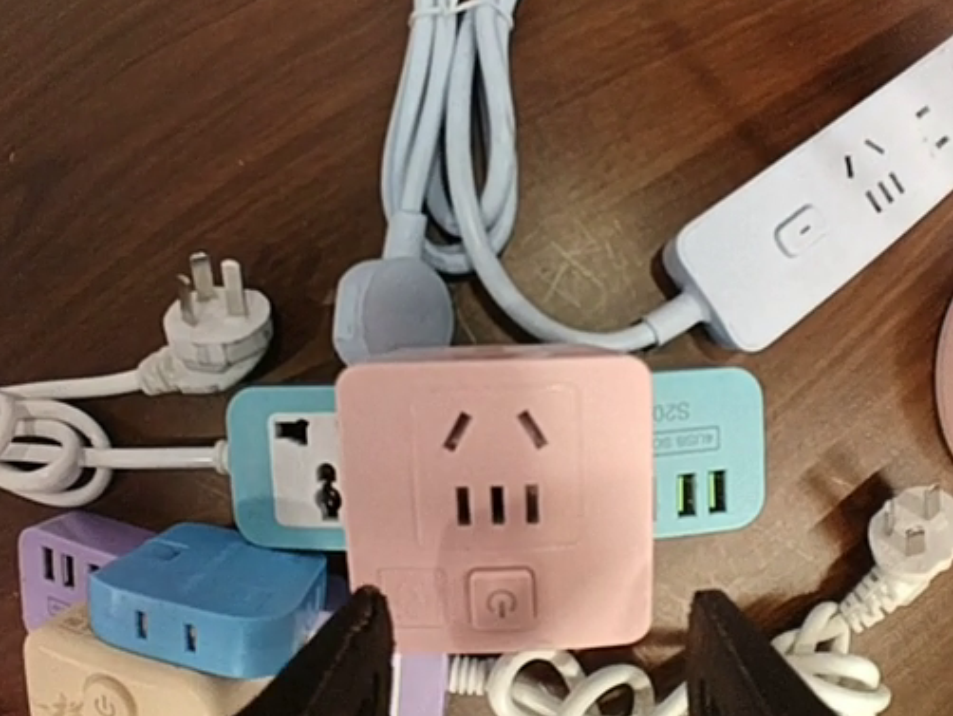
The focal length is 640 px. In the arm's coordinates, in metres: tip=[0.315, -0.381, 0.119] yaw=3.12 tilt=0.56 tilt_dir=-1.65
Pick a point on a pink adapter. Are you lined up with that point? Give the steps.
Pink adapter: at (498, 462)
Spot straight below the gripper: (536, 585)
Offset right in the picture ≈ -0.008 m
Offset up in the picture ≈ 0.024 m
Picture right, in the arm's axes = (cos(yaw), sin(yaw)) = (cos(3.12), sin(3.12)) = (-1.000, 0.022)
Picture up, in the arm's axes = (-sin(yaw), cos(yaw)) = (-0.022, -1.000)
Move = offset right · picture right + offset up · picture up = -0.008 · (-1.000, 0.022) + 0.024 · (-0.022, -1.000) = (0.007, -0.024) m
New position = tip + move = (0.315, -0.381) + (0.007, -0.024) = (0.322, -0.405) m
Distance to move = √(0.007² + (-0.024)²) = 0.025 m
Lined up (within 0.02 m)? 0.025 ≥ 0.02, so no
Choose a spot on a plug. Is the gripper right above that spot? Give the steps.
Plug: at (919, 528)
Spot straight below the gripper: (536, 585)
Offset right in the picture ≈ 0.124 m
Offset up in the picture ≈ -0.012 m (measured in the arm's xy plane; from this camera angle, the point appears above the landing spot)
Picture right, in the arm's axes = (cos(yaw), sin(yaw)) = (cos(3.12), sin(3.12)) = (-1.000, 0.022)
Picture up, in the arm's axes = (-sin(yaw), cos(yaw)) = (-0.022, -1.000)
Move = offset right · picture right + offset up · picture up = 0.124 · (-1.000, 0.022) + (-0.012) · (-0.022, -1.000) = (-0.124, 0.015) m
New position = tip + move = (0.315, -0.381) + (-0.124, 0.015) = (0.191, -0.366) m
Distance to move = √((-0.124)² + 0.015²) = 0.125 m
Lined up (within 0.02 m)? 0.125 ≥ 0.02, so no
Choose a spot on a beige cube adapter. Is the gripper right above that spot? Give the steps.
Beige cube adapter: at (84, 680)
Spot straight below the gripper: (536, 585)
Offset right in the picture ≈ -0.106 m
Offset up in the picture ≈ -0.037 m
Picture right, in the arm's axes = (cos(yaw), sin(yaw)) = (cos(3.12), sin(3.12)) = (-1.000, 0.022)
Picture up, in the arm's axes = (-sin(yaw), cos(yaw)) = (-0.022, -1.000)
Move = offset right · picture right + offset up · picture up = -0.106 · (-1.000, 0.022) + (-0.037) · (-0.022, -1.000) = (0.107, 0.035) m
New position = tip + move = (0.315, -0.381) + (0.107, 0.035) = (0.422, -0.346) m
Distance to move = √(0.107² + 0.035²) = 0.113 m
Lined up (within 0.02 m)? 0.113 ≥ 0.02, so no
